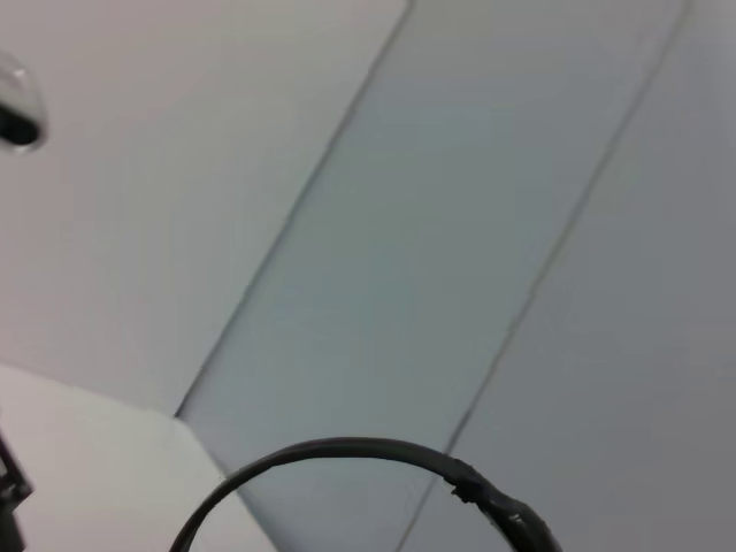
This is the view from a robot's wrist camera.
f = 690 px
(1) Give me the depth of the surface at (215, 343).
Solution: Approximately 33.7 inches.
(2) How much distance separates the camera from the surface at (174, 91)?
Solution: I'd say 28.8 inches.
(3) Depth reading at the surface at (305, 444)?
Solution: It's roughly 26.9 inches from the lens.
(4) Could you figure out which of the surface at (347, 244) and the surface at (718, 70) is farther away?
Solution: The surface at (347, 244) sits farther back.
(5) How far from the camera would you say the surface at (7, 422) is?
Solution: Estimated at 23.8 inches.
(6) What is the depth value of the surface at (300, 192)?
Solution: 33.6 inches, roughly.
